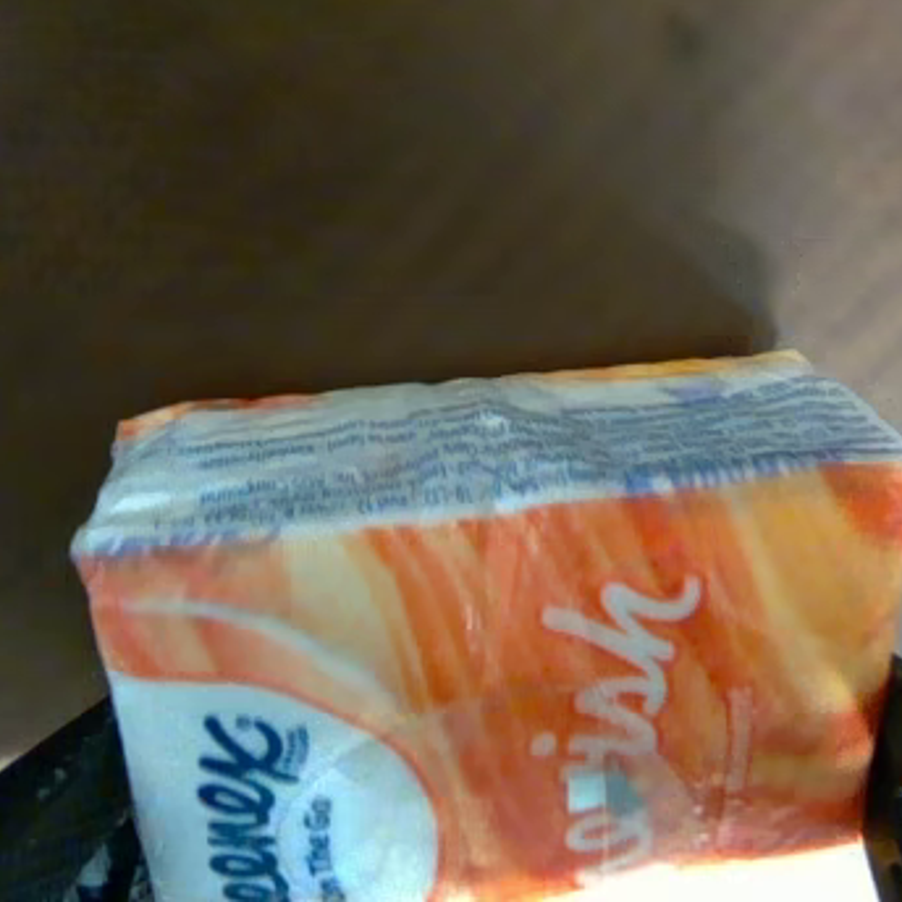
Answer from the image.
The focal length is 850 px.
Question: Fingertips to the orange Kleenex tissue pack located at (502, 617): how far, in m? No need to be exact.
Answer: roughly 0.03 metres

